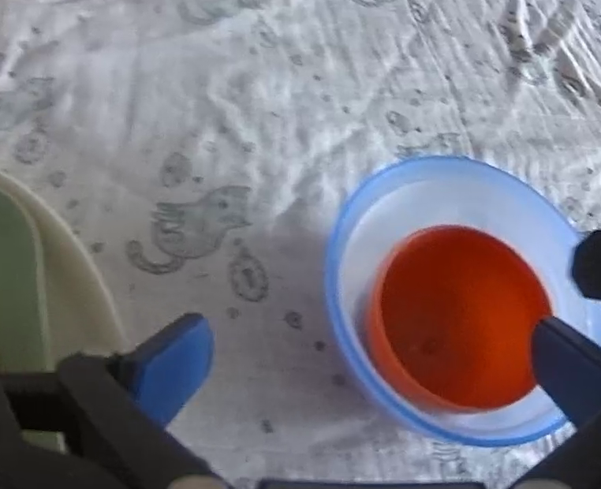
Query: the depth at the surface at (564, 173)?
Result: 28.1 cm.
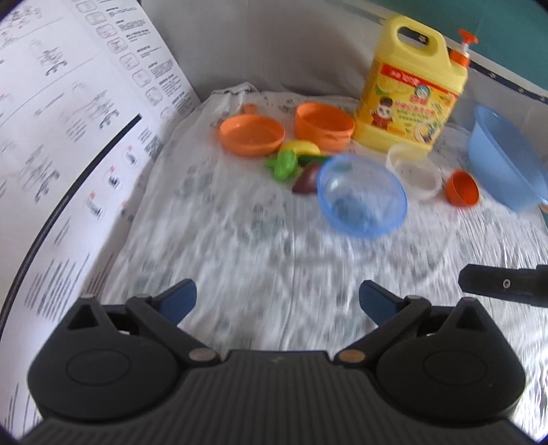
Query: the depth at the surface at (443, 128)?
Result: 44.1 cm.
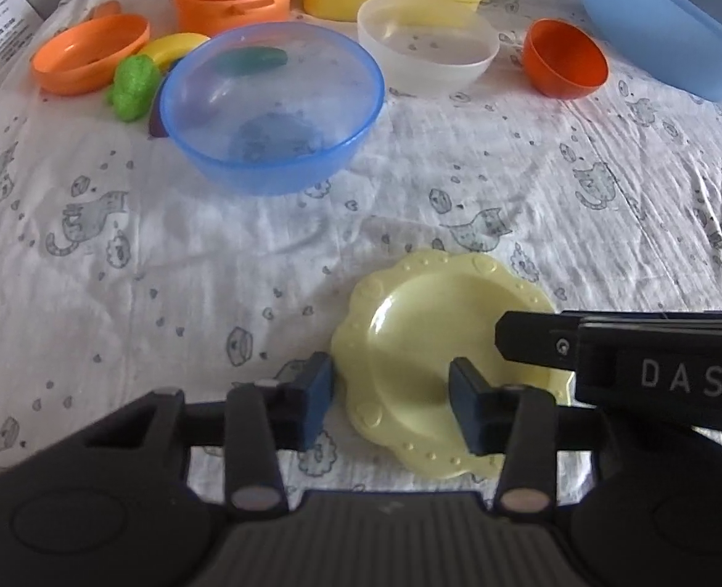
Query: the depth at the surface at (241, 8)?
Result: 24.9 cm.
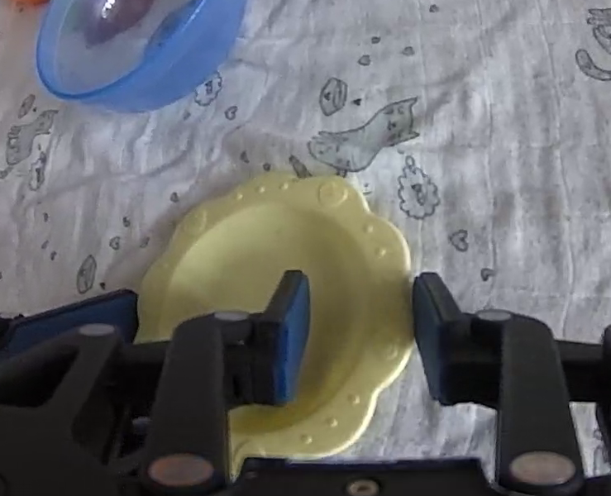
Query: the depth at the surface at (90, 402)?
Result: 7.6 cm.
